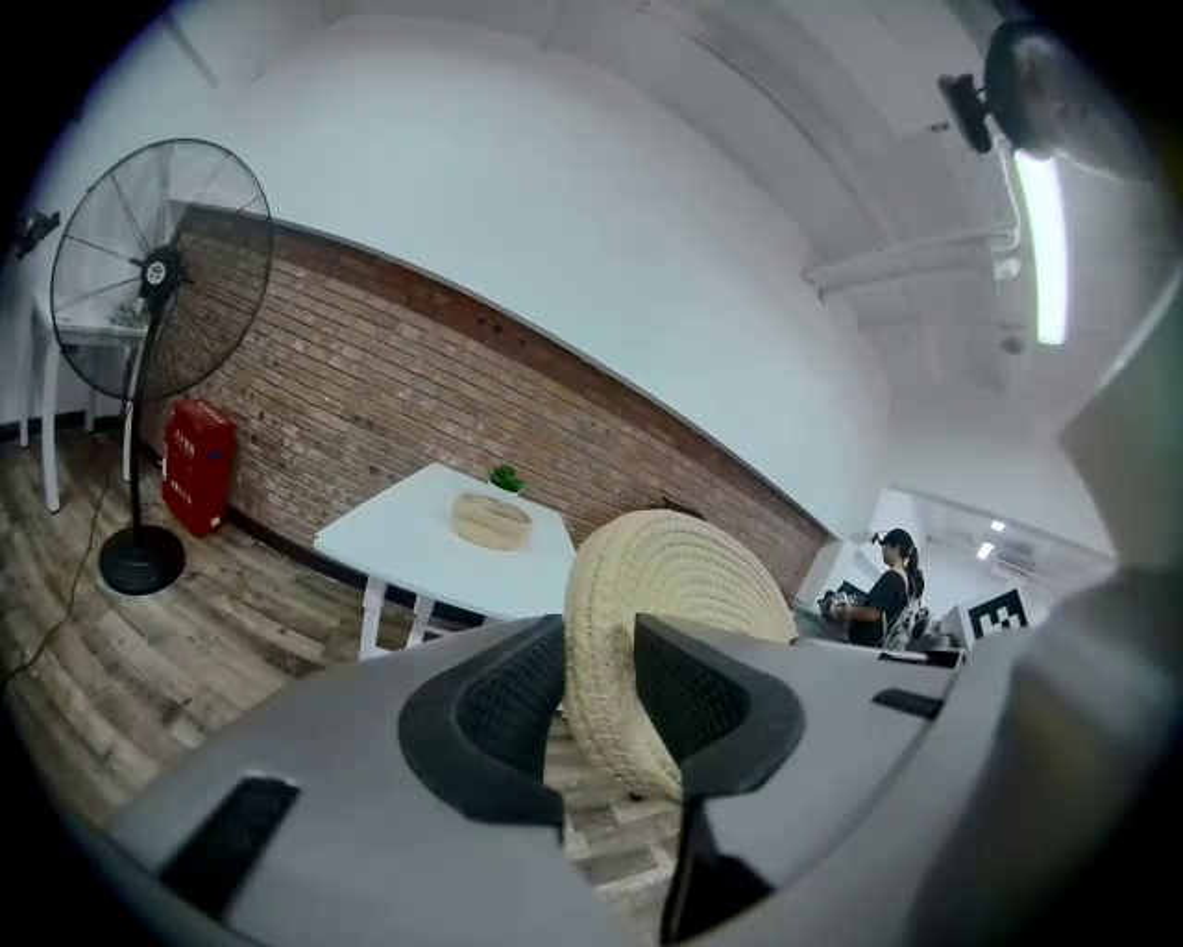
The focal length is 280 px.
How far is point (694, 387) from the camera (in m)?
1.263
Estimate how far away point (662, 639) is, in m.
0.092
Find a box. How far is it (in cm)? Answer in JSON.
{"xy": [494, 524], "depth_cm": 65.6}
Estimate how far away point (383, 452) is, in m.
1.026
